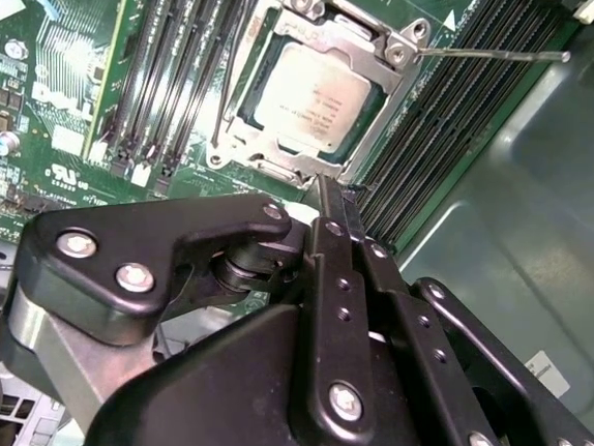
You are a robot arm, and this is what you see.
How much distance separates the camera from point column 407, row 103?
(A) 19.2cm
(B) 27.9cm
(A) 19.2cm

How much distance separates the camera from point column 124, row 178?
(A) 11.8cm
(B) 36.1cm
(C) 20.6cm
(C) 20.6cm

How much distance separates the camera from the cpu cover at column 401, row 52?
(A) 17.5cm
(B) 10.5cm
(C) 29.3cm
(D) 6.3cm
(A) 17.5cm

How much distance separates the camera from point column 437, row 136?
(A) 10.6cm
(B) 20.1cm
(B) 20.1cm

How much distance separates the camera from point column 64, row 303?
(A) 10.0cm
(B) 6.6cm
(B) 6.6cm

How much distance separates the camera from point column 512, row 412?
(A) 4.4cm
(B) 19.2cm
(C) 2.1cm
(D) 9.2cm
(D) 9.2cm

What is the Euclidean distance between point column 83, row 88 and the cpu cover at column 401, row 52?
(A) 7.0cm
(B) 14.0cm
(B) 14.0cm

